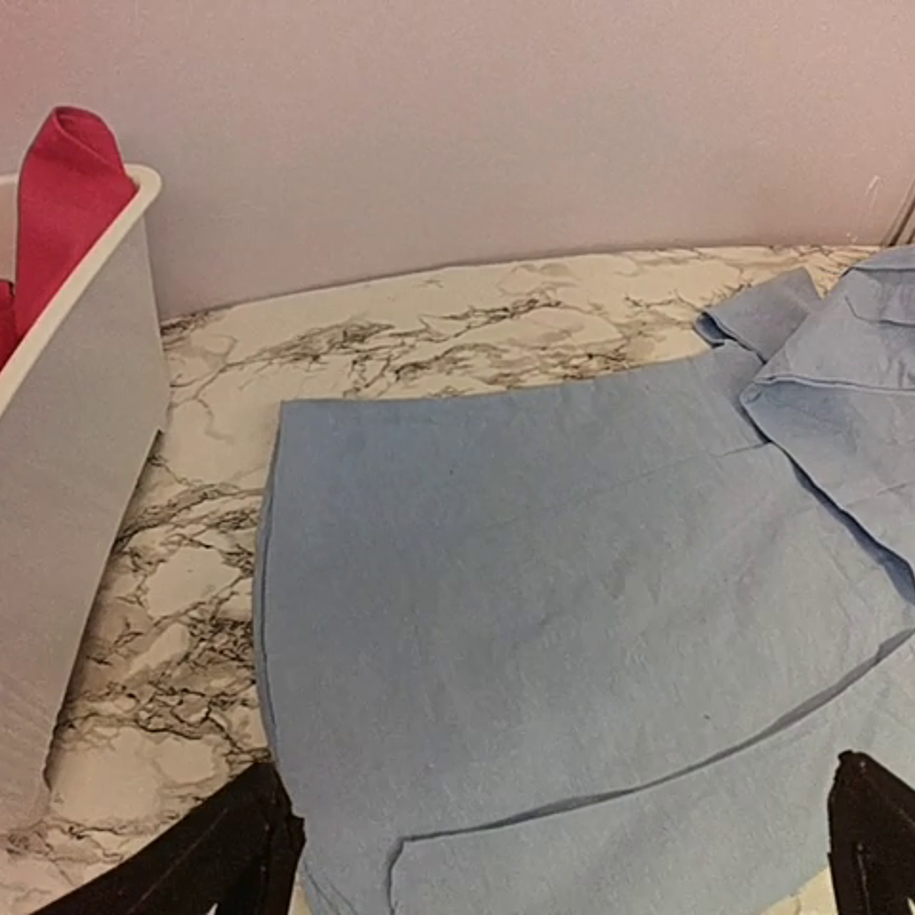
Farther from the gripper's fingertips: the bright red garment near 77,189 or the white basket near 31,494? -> bright red garment
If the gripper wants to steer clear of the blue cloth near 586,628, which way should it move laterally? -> left
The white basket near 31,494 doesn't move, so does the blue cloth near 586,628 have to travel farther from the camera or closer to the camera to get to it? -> closer
